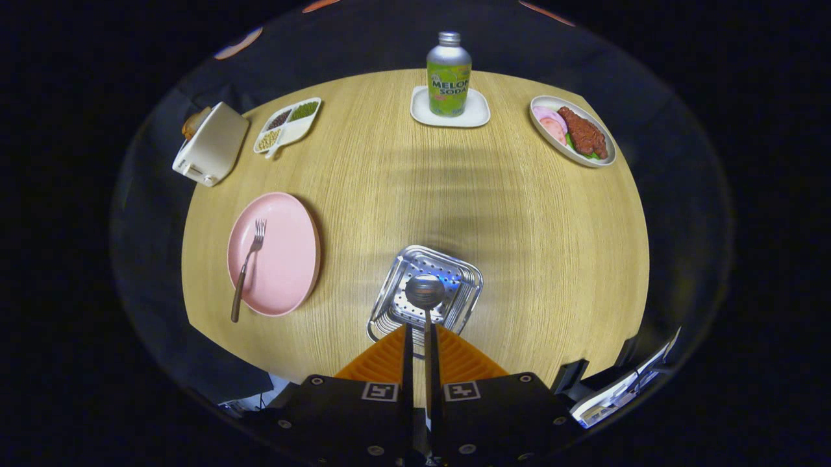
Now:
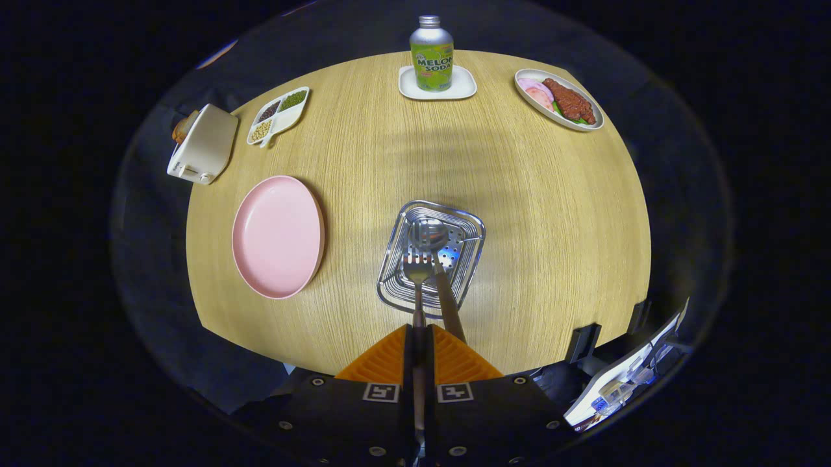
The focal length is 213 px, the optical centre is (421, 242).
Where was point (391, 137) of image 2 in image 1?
[397, 164]
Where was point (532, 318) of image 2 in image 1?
[520, 356]
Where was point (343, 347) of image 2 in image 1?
[329, 368]
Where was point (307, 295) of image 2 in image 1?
[298, 316]
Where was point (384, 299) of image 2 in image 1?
[372, 336]
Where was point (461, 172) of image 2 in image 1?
[465, 208]
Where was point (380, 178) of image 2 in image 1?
[382, 208]
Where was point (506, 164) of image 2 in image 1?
[511, 202]
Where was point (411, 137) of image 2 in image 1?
[418, 167]
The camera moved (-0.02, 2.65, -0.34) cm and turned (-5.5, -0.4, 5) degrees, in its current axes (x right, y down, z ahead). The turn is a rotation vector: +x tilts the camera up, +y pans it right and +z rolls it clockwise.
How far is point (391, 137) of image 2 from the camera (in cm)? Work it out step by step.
Match in image 1: (397, 164)
Lens distortion: too large to triangulate
Estimated depth ≈ 28.4 cm
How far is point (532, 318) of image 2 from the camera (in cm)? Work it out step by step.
Match in image 1: (520, 356)
Lens distortion: too large to triangulate
Estimated depth ≈ 25.7 cm
